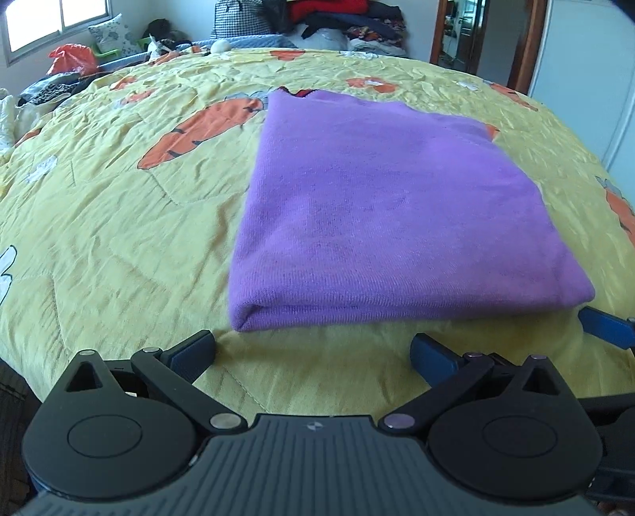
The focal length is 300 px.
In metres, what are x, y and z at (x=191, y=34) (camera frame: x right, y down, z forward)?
(-1.159, -2.209, 2.001)

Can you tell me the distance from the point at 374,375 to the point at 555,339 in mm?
125

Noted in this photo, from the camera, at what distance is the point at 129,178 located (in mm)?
244

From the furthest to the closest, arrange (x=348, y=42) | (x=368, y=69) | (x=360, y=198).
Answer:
(x=348, y=42) > (x=368, y=69) > (x=360, y=198)

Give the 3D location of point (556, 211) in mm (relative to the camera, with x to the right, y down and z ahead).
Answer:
(245, -55, 220)

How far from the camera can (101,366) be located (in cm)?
7.2

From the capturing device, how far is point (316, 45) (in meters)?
1.559

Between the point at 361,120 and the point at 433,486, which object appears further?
the point at 361,120

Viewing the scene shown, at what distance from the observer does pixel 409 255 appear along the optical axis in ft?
0.510

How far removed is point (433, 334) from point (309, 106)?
22.4 cm

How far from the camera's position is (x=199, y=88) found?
0.411m

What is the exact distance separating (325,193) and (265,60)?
1.876ft

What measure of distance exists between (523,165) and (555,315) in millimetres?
221

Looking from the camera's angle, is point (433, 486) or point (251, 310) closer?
point (433, 486)

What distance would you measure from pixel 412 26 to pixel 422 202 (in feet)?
8.028

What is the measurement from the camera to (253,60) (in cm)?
56.0

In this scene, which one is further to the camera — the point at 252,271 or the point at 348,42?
the point at 348,42

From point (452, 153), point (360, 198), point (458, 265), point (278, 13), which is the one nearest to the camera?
point (458, 265)

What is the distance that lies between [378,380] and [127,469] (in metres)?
0.116

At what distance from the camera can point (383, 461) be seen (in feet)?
0.157

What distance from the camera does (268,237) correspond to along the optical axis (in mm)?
167

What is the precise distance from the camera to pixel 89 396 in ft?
0.182

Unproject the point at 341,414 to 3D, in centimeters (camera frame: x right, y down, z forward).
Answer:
(1.3, 6.7, 12.1)
